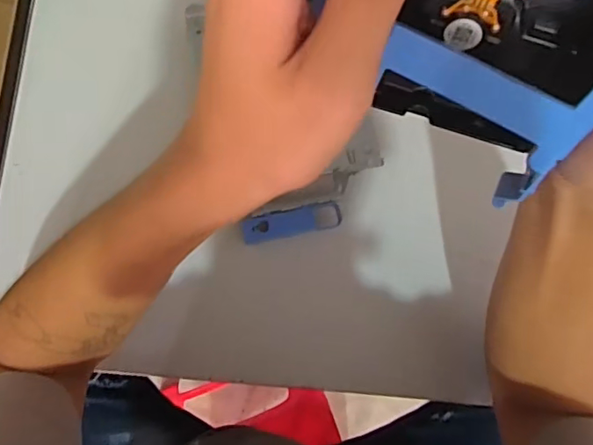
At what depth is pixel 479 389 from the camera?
45.2 cm

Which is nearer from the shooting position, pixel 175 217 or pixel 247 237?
pixel 175 217

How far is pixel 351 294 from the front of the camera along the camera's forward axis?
45.4 centimetres

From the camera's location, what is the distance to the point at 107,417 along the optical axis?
0.603 metres

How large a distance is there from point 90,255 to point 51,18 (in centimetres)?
28.7

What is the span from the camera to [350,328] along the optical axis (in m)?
0.452

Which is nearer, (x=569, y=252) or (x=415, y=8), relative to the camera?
(x=415, y=8)

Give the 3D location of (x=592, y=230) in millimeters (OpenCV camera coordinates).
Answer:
(135, 4, 250)

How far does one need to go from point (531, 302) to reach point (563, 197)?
91 mm

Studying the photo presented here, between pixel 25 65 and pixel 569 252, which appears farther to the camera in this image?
pixel 25 65

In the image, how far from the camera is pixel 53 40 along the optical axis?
1.484ft

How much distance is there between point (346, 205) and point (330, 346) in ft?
0.384

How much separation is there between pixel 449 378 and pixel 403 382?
0.039 metres

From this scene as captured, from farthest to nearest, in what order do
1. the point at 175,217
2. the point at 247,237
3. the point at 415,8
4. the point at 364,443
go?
the point at 364,443 > the point at 247,237 > the point at 175,217 > the point at 415,8

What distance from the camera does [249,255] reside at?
1.426 ft

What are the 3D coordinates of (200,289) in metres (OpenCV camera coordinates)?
(-0.075, 0.053, 0.426)

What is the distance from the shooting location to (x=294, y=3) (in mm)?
152

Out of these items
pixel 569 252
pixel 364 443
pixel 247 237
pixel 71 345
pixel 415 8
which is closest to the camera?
pixel 415 8

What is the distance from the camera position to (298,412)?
766 mm

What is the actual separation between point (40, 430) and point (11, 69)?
30.3 centimetres

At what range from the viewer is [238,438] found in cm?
62.8

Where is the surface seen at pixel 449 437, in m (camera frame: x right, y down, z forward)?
(0.187, 0.263, 0.669)

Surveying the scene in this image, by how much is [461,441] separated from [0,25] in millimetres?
659
